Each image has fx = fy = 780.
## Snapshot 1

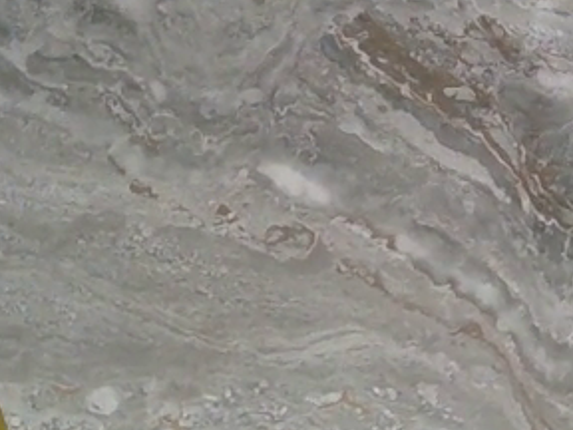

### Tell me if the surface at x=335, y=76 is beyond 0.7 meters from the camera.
no

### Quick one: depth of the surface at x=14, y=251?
0.308 meters

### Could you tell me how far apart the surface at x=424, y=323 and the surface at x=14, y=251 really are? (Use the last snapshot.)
0.165 meters

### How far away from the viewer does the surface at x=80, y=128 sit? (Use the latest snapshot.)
0.329 meters

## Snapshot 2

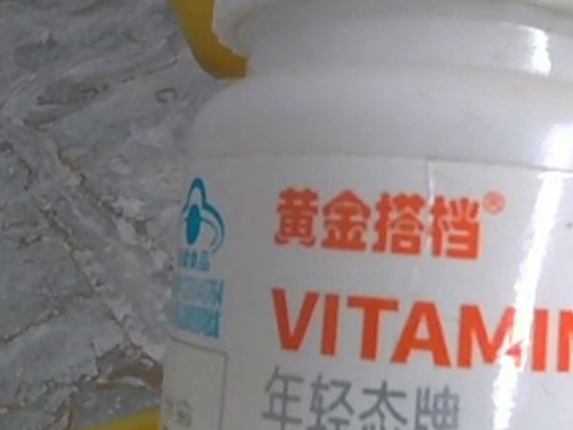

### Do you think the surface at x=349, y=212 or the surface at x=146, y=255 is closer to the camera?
the surface at x=349, y=212

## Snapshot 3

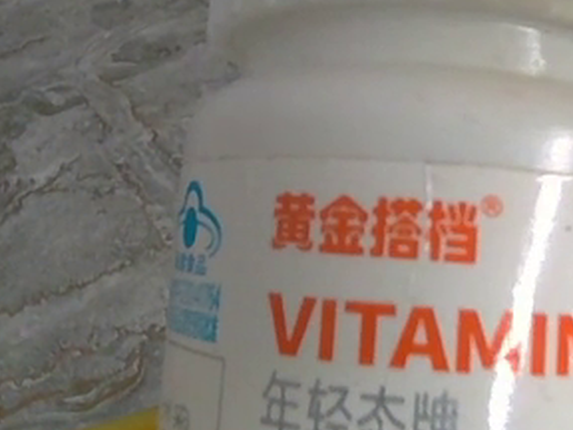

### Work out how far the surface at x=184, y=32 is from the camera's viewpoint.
0.464 meters

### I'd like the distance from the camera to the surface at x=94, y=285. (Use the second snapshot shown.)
0.368 meters

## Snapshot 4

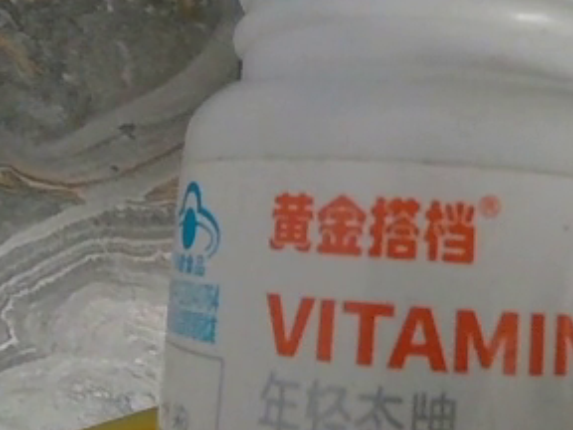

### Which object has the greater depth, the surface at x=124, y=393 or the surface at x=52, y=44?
the surface at x=124, y=393

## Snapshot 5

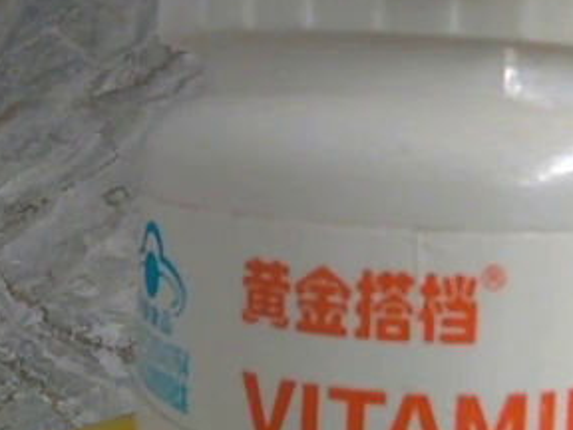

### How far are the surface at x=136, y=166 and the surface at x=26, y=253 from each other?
0.080 meters

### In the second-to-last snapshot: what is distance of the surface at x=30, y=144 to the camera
0.119 meters

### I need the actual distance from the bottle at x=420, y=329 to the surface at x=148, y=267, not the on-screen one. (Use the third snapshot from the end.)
0.311 meters

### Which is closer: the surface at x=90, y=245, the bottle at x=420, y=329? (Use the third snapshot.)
the bottle at x=420, y=329

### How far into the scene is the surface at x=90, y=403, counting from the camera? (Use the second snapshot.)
0.332 meters

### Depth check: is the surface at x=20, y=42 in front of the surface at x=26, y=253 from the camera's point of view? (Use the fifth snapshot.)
no

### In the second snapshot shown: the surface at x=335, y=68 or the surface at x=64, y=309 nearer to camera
the surface at x=335, y=68

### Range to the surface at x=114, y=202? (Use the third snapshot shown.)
0.376 meters

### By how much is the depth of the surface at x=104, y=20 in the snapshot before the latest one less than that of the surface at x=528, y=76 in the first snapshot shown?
0.274 meters

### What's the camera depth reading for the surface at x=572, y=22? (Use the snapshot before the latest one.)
0.061 meters

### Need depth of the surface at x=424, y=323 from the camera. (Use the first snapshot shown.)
0.332 meters

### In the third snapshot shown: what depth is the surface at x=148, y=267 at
0.357 meters

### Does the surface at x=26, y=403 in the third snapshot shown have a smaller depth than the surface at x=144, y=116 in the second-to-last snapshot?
no

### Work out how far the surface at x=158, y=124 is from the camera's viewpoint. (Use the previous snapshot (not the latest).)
0.118 meters

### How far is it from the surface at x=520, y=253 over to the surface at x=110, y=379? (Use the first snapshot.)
0.183 meters

